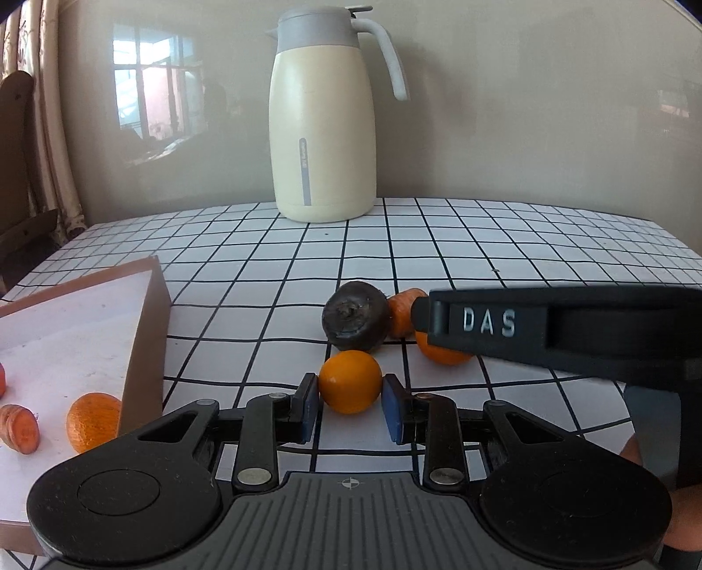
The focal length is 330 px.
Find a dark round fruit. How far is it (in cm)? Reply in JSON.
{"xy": [356, 321], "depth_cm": 18.9}
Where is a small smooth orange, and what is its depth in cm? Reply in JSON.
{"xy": [349, 381], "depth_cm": 13.8}
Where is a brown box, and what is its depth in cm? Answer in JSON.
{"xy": [146, 324], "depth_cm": 17.0}
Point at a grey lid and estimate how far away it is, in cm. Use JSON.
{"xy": [314, 29], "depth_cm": 26.5}
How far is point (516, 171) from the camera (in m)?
0.458
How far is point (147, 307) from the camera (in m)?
0.178
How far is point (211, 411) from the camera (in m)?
0.087
